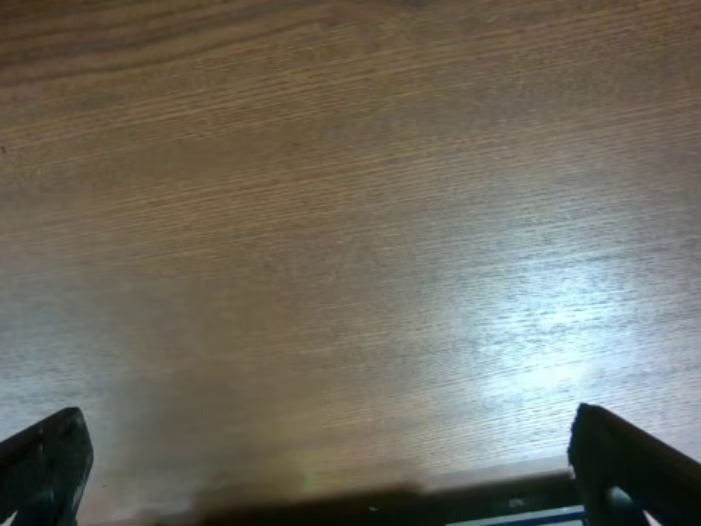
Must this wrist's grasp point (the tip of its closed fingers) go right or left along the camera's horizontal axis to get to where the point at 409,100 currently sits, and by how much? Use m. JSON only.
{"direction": "right", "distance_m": 0.037}

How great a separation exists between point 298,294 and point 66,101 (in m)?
0.17

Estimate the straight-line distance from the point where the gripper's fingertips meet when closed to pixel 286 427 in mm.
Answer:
238

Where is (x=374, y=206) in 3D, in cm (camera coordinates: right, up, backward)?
(1.3, 3.2, -26.9)

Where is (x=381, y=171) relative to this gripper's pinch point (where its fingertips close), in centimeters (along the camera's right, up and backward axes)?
(2.4, 8.5, -16.8)

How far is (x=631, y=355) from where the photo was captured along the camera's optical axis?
310 mm

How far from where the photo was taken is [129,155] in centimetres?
25.2

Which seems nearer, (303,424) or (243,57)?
(243,57)

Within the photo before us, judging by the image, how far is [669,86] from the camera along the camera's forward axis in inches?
10.09

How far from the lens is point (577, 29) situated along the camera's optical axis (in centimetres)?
24.4

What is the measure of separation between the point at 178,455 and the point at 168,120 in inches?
8.81

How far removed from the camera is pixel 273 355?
29.8 cm

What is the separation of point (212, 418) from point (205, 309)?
0.265 ft

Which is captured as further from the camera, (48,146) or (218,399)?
(218,399)

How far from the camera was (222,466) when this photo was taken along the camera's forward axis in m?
0.33

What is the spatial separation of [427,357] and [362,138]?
0.14 meters

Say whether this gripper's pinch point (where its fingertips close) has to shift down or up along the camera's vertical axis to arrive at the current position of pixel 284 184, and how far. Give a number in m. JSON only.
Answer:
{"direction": "up", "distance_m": 0.078}

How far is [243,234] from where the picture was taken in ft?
0.89

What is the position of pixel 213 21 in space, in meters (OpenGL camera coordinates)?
(-0.069, 0.122, -0.233)

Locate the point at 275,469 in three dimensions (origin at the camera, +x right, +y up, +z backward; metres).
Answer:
(-0.053, -0.145, -0.329)

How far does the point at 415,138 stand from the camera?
0.846 feet

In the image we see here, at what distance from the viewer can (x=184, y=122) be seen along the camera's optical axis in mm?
248

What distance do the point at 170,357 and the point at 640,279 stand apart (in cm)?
29.2

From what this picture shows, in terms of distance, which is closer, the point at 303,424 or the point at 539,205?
the point at 539,205

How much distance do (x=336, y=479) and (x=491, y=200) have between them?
0.22 metres
